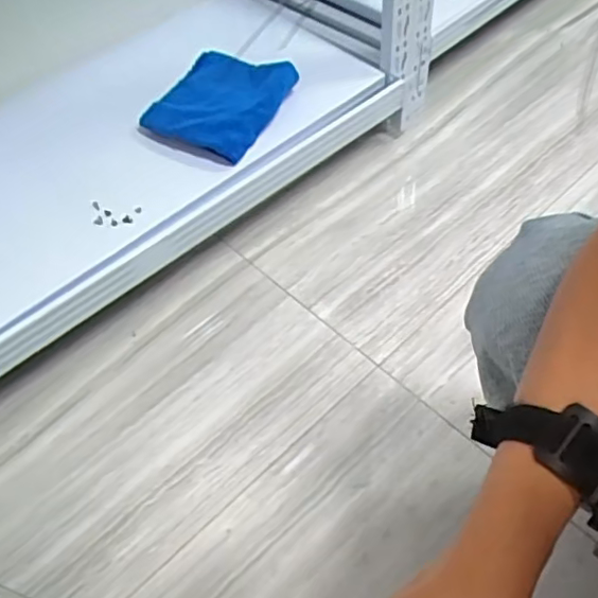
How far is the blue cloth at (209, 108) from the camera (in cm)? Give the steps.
Edges: (139, 125), (298, 75)
Actual span ≈ 24.9 cm
Span in the image = √((298 − 139)² + (125 − 75)²) = 167 px
Focal length ≈ 610 px
Distance from the camera = focal length × actual span ÷ span in the image = 610 × 24.9 ÷ 167 = 91.0 cm
